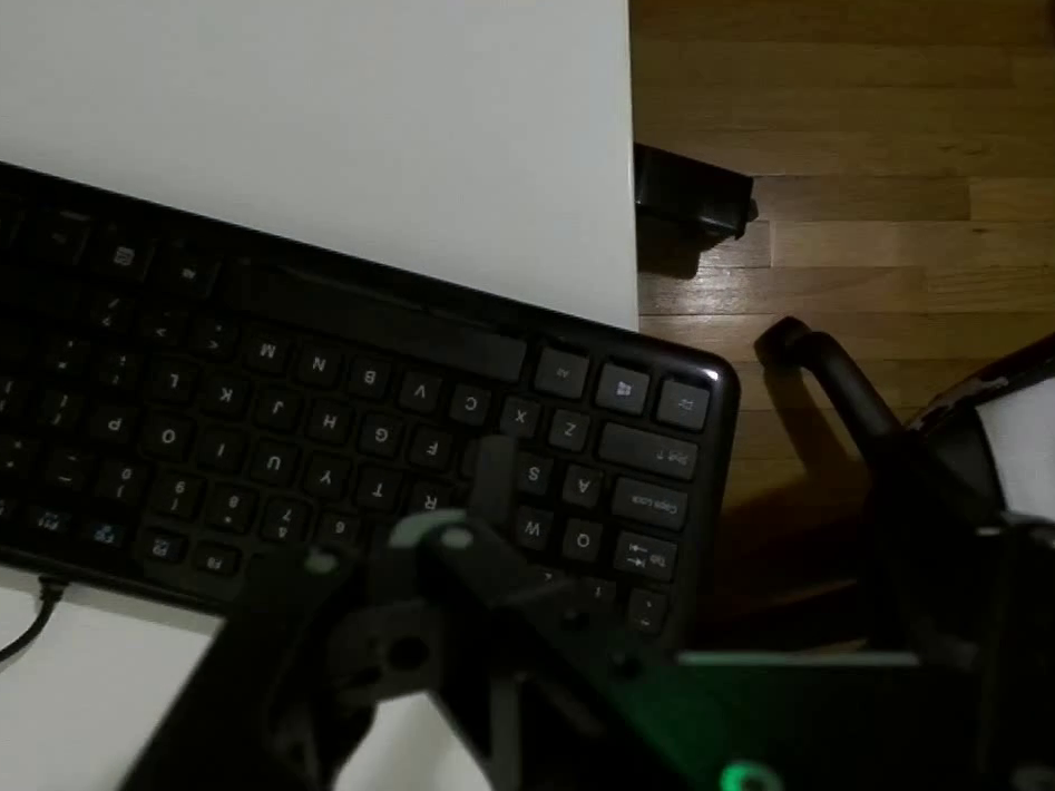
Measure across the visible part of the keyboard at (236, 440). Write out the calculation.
True size ≈ 13.7 cm
Edges: (192, 607), (290, 240)
Size in the image = √((290 - 192)² + (607 - 240)²) = 380 px
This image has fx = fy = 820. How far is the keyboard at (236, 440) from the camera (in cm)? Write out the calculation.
Distance from the camera = focal length × true size / size in the image = 820 × 13.7 / 380 = 29.6 cm
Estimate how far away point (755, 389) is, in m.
1.093
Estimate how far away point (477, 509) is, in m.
0.134
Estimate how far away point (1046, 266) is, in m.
1.126
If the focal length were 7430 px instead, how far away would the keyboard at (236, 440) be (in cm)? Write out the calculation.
Distance from the camera = focal length × true size / size in the image = 7430 × 13.7 / 380 = 267.9 cm
